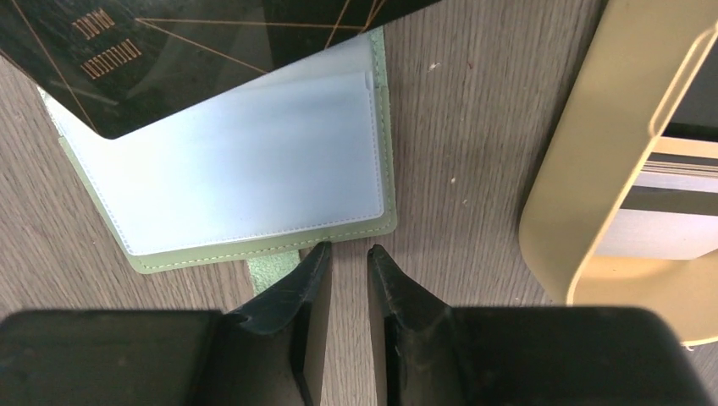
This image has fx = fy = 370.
lens-to-spot at (525,270) distance:
17 centimetres
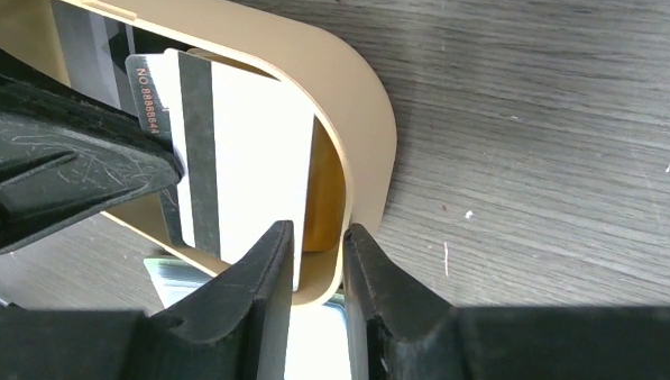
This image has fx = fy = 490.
lens-to-spot at (101,261) distance:
35 centimetres
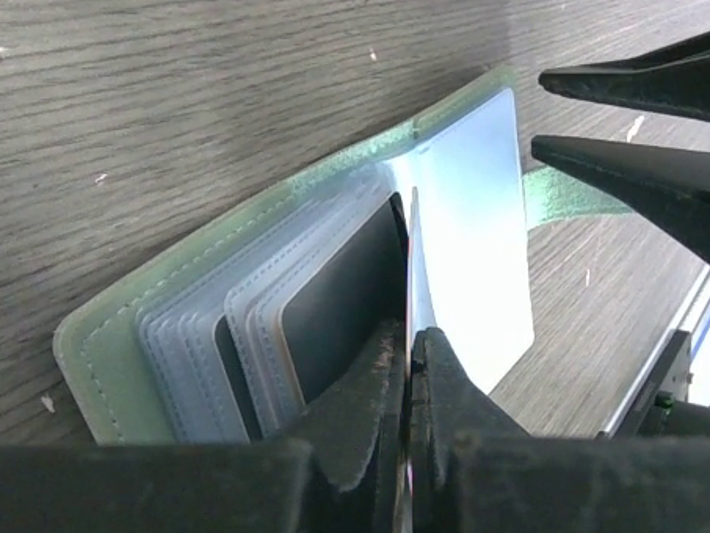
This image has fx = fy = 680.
lens-to-spot at (417,430) distance:
9 centimetres
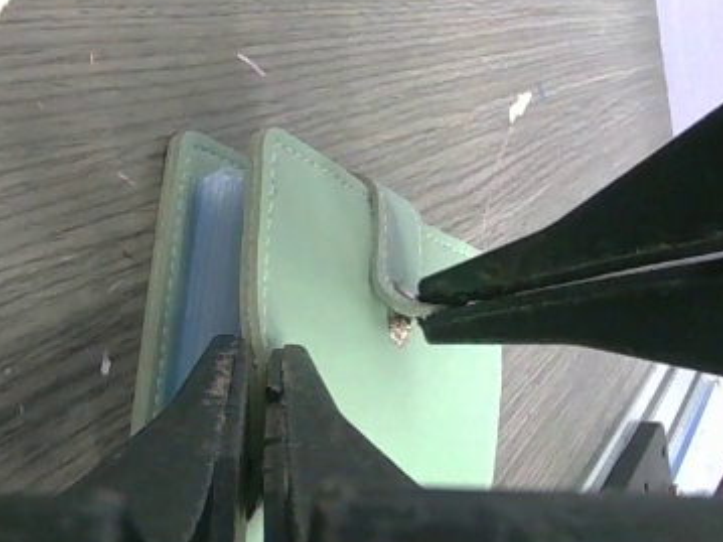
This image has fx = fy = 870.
lens-to-spot at (274,258) distance:
15 centimetres
